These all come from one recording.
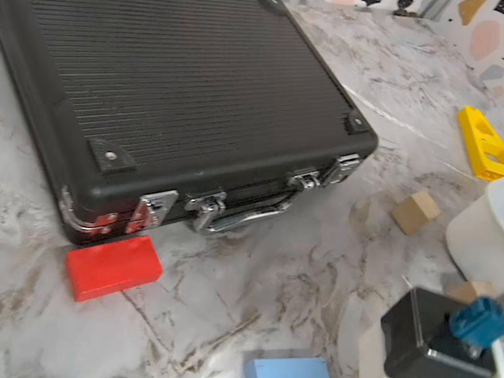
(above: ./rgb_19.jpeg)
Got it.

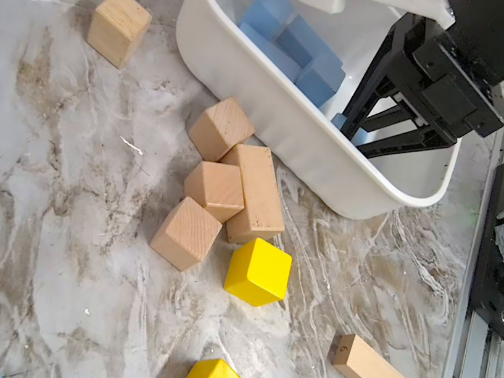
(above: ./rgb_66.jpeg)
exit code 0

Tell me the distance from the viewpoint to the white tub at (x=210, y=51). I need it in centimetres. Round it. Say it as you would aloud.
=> Thirty centimetres.
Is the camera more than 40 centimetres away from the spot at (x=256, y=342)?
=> No.
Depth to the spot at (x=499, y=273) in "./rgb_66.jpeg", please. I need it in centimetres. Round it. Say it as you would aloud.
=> Forty-five centimetres.
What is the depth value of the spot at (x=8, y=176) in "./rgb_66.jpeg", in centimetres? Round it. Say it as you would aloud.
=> Twenty-three centimetres.
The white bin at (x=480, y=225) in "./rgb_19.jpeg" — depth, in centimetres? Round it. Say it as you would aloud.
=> Forty-six centimetres.
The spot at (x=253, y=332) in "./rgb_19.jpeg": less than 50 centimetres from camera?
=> Yes.
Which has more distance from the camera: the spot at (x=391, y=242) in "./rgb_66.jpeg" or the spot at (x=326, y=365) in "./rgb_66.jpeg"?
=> The spot at (x=391, y=242) in "./rgb_66.jpeg".
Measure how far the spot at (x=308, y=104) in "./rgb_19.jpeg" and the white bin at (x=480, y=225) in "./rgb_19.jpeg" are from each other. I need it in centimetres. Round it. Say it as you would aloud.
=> Twenty-two centimetres.
